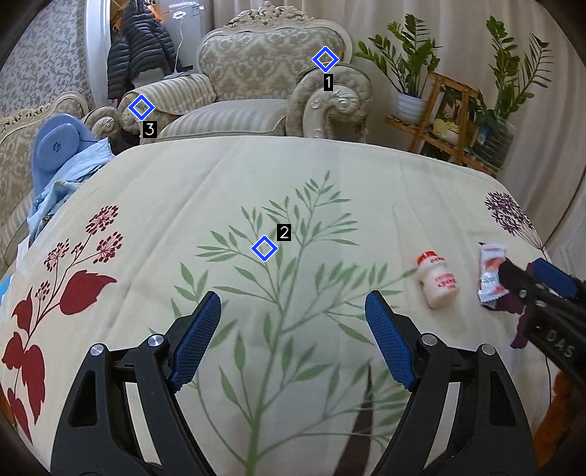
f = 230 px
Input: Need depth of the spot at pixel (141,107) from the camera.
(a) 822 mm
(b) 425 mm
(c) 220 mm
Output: (a) 822 mm
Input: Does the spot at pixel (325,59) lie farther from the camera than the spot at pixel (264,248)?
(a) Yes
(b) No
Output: (a) Yes
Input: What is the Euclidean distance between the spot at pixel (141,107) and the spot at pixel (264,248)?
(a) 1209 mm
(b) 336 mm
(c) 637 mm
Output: (a) 1209 mm
